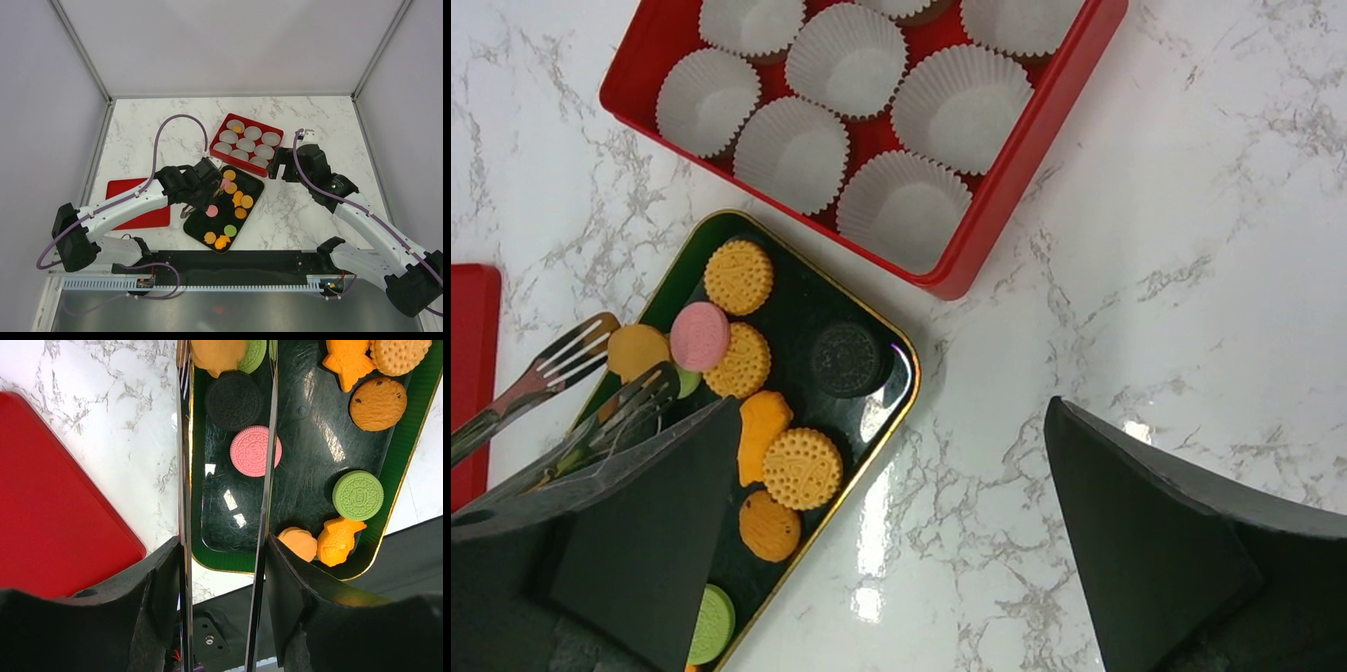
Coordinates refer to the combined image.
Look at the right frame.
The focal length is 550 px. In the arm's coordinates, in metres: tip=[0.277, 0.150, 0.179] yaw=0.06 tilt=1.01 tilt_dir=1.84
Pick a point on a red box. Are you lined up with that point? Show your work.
Red box: at (1040, 141)
Where the gripper would land, going straight down: (989, 403)
Offset right in the picture ≈ 0.035 m
Offset up in the picture ≈ 0.134 m
Picture right, in the arm's axes = (cos(yaw), sin(yaw)) = (cos(0.06), sin(0.06)) = (0.998, 0.060)
Picture up, in the arm's axes = (-sin(yaw), cos(yaw)) = (-0.060, 0.998)
Move = offset right · picture right + offset up · picture up = 0.035 · (0.998, 0.060) + 0.134 · (-0.060, 0.998) = (0.027, 0.136) m
New position = tip + move = (0.277, 0.150) + (0.027, 0.136) = (0.304, 0.286) m
Length of the move = √(0.027² + 0.136²) = 0.139 m
Lined up (within 0.02 m)? 0.139 ≥ 0.02, so no
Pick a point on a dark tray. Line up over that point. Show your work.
Dark tray: at (899, 406)
Where the gripper would land, going straight down: (989, 403)
Offset right in the picture ≈ -0.051 m
Offset up in the picture ≈ -0.001 m
Picture right, in the arm's axes = (cos(yaw), sin(yaw)) = (cos(0.06), sin(0.06)) = (0.998, 0.060)
Picture up, in the arm's axes = (-sin(yaw), cos(yaw)) = (-0.060, 0.998)
Move = offset right · picture right + offset up · picture up = -0.051 · (0.998, 0.060) + (-0.001) · (-0.060, 0.998) = (-0.051, -0.004) m
New position = tip + move = (0.277, 0.150) + (-0.051, -0.004) = (0.226, 0.146) m
Length of the move = √((-0.051)² + (-0.004)²) = 0.051 m
Lined up before moving (within 0.02 m)? 0.051 ≥ 0.02, so no
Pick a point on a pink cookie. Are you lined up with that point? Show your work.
Pink cookie: at (700, 338)
Where the gripper would land, going straight down: (989, 403)
Offset right in the picture ≈ -0.174 m
Offset up in the picture ≈ 0.041 m
Picture right, in the arm's axes = (cos(yaw), sin(yaw)) = (cos(0.06), sin(0.06)) = (0.998, 0.060)
Picture up, in the arm's axes = (-sin(yaw), cos(yaw)) = (-0.060, 0.998)
Move = offset right · picture right + offset up · picture up = -0.174 · (0.998, 0.060) + 0.041 · (-0.060, 0.998) = (-0.176, 0.030) m
New position = tip + move = (0.277, 0.150) + (-0.176, 0.030) = (0.101, 0.180) m
Length of the move = √((-0.176)² + 0.030²) = 0.179 m
Lined up (within 0.02 m)? 0.179 ≥ 0.02, so no
